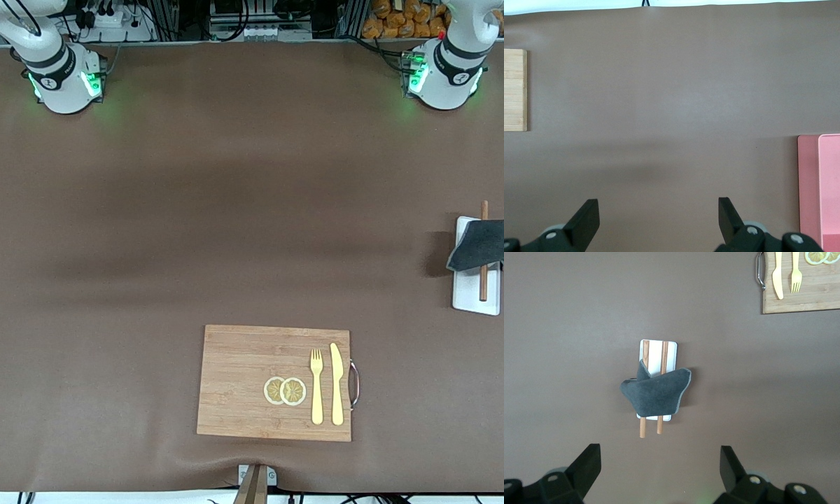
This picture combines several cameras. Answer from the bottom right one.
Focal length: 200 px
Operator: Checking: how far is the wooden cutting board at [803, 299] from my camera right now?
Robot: ~21.5 inches
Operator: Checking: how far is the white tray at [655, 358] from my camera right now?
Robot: ~21.4 inches
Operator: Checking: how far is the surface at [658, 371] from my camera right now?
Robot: ~21.3 inches
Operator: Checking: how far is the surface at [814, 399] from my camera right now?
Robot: ~23.8 inches
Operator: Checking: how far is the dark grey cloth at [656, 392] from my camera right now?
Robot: ~18.7 inches
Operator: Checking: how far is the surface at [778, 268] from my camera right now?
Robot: ~20.9 inches
